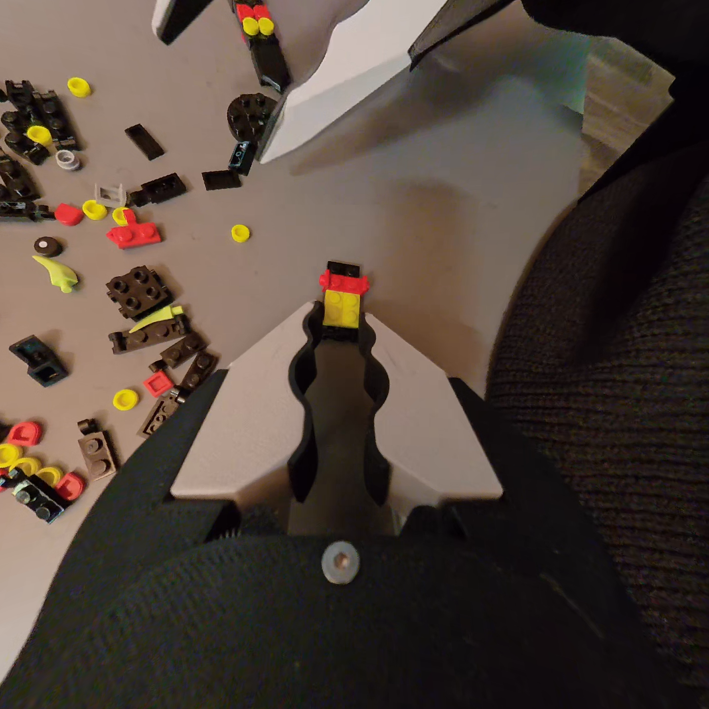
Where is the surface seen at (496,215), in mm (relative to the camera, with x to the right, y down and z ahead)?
(86, -85, 195)

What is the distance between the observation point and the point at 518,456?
73 millimetres

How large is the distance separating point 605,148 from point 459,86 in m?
1.70

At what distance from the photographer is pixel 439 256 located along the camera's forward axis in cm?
17.7

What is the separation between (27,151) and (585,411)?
24.6 centimetres

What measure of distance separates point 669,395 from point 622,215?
0.388ft

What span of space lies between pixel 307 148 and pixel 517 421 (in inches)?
6.71

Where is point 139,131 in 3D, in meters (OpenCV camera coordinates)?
(-0.098, -0.102, 0.141)

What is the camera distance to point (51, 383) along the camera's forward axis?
0.12m

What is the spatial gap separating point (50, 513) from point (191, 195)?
5.30 inches

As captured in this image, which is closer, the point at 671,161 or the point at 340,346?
the point at 340,346

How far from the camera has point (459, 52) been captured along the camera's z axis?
21.2 centimetres

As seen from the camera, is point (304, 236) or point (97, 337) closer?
point (97, 337)

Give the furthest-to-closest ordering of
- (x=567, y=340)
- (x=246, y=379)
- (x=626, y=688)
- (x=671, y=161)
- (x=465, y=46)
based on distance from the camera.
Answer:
(x=465, y=46)
(x=671, y=161)
(x=567, y=340)
(x=246, y=379)
(x=626, y=688)

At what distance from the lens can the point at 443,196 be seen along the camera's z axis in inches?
7.33

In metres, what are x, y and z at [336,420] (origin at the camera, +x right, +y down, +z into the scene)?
(-0.008, 0.029, 0.145)

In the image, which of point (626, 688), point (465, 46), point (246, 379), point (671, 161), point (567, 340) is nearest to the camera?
point (626, 688)

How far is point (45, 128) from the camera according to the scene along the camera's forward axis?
129 mm

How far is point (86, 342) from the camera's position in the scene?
0.403 ft

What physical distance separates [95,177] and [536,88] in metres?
0.28

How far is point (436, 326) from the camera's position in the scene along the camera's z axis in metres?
0.17

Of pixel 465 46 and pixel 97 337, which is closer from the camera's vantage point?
pixel 97 337

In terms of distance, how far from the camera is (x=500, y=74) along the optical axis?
22.0cm
